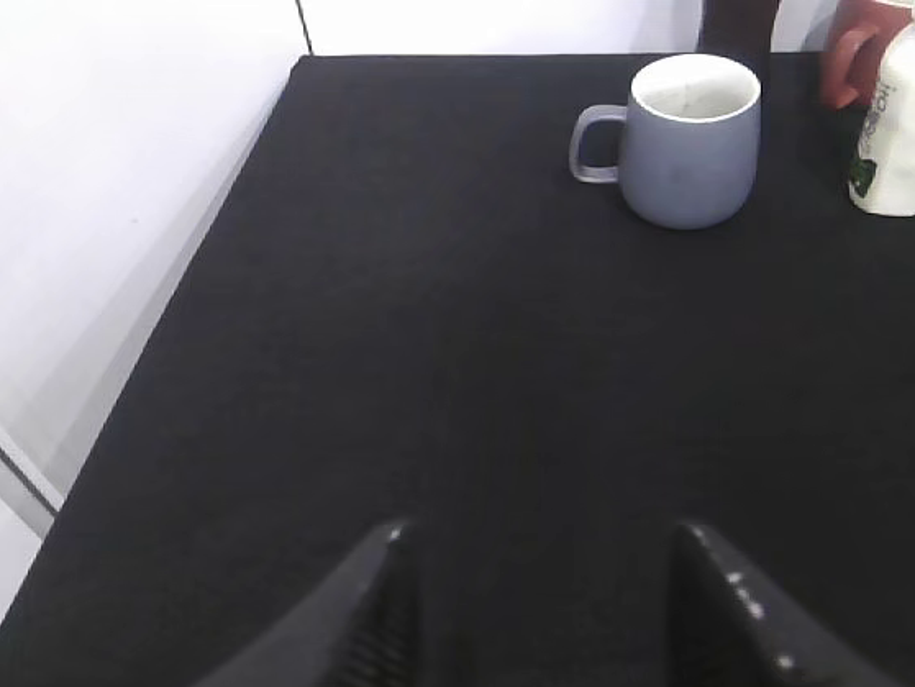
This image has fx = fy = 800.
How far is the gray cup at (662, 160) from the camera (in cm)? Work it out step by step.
Actual size ≈ 10.6 cm
Endpoints: (657, 223), (672, 55)
Apparent size = √((672 − 657)² + (223 − 55)²) = 169 px
Depth = focal length × actual size / apparent size = 800 × 10.6 / 169 = 50.2 cm
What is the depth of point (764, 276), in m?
0.491
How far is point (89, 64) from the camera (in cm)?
50.7
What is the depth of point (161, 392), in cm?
45.0
